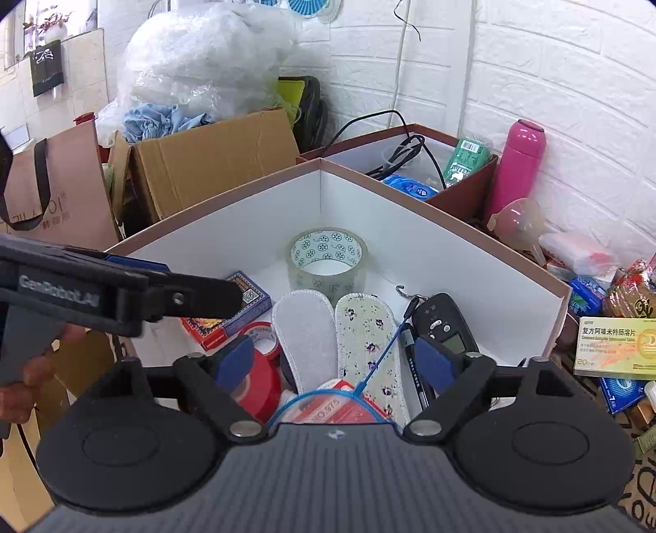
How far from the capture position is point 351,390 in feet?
0.69

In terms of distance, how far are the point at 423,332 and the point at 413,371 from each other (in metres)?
0.04

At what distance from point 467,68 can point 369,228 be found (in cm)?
35.8

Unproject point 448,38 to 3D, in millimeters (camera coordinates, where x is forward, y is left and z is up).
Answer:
(406, -197, 401)

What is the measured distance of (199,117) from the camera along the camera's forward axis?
0.49 meters

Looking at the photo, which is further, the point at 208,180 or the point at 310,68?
the point at 310,68

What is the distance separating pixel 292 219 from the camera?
36.5cm

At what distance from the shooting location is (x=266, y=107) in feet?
1.97

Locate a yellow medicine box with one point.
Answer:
(615,349)

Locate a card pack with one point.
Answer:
(247, 306)

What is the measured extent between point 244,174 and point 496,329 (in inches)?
20.04

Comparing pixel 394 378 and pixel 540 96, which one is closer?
pixel 394 378

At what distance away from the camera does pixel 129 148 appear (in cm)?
43.6

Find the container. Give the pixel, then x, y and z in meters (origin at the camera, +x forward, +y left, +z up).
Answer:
(230, 230), at (0.309, 0.112, 0.037)

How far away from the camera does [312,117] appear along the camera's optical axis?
66.0 centimetres

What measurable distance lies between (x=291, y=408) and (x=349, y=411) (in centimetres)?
4.2

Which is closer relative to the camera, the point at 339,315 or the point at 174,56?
the point at 339,315

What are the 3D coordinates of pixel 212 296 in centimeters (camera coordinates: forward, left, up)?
(12.9, 5.5, -1.4)

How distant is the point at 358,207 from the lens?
0.34 m

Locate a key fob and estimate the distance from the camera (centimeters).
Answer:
[445,326], 26.8 centimeters

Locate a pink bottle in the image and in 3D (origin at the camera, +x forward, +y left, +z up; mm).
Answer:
(517, 168), at (388, -271, 146)

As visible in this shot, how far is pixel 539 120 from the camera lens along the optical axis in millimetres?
367
